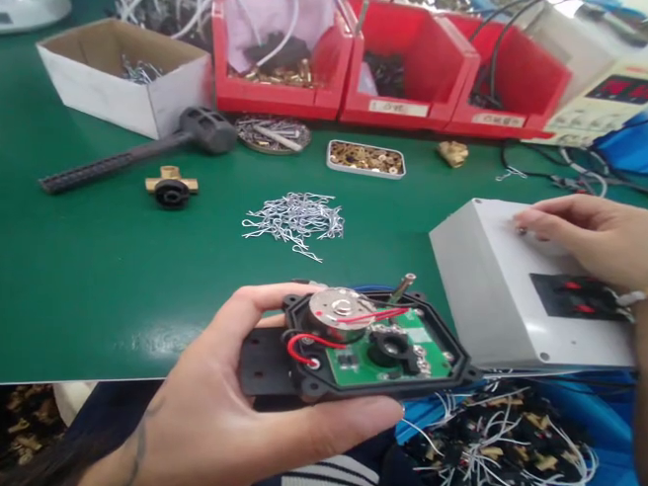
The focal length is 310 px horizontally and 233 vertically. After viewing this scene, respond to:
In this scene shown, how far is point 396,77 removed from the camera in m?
0.597

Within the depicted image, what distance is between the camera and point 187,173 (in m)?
0.351

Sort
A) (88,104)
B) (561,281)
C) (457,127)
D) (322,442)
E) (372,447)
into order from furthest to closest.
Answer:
(457,127)
(88,104)
(372,447)
(561,281)
(322,442)

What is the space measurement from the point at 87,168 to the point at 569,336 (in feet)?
1.502

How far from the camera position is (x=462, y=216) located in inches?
13.22

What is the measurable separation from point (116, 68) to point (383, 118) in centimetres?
36.0

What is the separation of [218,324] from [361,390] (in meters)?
0.063

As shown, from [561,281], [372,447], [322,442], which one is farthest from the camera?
[372,447]

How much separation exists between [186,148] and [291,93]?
0.162 m

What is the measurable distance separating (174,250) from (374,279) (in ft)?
0.675

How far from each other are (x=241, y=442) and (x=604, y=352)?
0.276 metres

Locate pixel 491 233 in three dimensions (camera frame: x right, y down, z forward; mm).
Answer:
(147, -9, 306)

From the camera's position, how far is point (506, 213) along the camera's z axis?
32.4 centimetres

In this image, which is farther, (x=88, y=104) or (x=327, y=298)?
(x=88, y=104)

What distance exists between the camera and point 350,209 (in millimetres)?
380

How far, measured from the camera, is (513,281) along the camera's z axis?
0.270 meters

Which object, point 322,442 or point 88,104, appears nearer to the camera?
point 322,442

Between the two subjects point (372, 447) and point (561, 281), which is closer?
point (561, 281)

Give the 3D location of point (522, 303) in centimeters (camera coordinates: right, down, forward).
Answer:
(15.1, 6.5, 25.7)

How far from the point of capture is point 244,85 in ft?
1.305

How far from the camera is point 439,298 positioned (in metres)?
0.331

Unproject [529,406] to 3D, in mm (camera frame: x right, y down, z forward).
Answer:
(537, 578, 833)

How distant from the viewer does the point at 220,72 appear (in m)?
0.386
